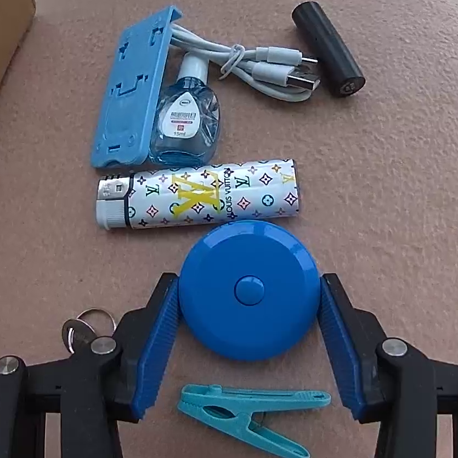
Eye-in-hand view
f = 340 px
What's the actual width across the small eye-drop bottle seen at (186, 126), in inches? Approximately 1.0 in.
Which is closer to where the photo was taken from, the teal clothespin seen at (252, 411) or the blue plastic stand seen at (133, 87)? The teal clothespin.
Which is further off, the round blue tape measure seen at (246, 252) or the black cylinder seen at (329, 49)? The black cylinder.
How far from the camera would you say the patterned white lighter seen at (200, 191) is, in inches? Approximately 5.0 in.
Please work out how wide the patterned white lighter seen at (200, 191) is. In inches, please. Approximately 0.9 in.
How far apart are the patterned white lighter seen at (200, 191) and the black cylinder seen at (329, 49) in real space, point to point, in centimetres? Approximately 8.7 cm.
